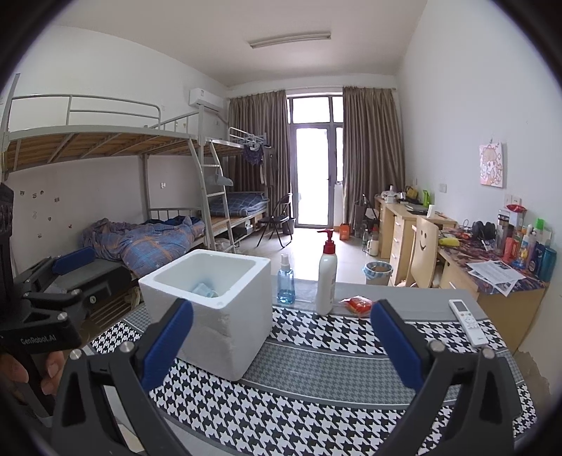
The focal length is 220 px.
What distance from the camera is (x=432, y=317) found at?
0.41m

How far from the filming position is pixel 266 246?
3.23m

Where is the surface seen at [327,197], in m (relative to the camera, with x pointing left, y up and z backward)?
(-0.877, 0.793, -4.011)

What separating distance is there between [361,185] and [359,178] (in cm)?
12.6

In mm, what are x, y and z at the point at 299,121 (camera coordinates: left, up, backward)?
(-347, 2286, -3752)

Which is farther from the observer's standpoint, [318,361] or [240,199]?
[240,199]

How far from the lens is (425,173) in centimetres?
225.1

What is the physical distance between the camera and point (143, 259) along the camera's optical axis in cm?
127.5

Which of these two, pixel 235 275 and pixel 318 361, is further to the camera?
pixel 235 275

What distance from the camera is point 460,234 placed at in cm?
101.2

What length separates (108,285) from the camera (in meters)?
0.11

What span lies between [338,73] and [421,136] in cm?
210.6

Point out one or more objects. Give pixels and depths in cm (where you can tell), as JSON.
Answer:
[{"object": "white pump bottle", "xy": [327, 277], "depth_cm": 45.1}, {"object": "blue spray bottle", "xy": [285, 281], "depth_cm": 52.4}, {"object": "white remote", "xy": [469, 321]}]

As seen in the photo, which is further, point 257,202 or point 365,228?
point 257,202

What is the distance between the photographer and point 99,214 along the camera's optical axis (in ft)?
5.61

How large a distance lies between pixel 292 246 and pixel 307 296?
2.66 m

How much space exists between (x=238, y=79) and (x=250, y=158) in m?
2.11

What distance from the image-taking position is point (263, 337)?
38.9 centimetres
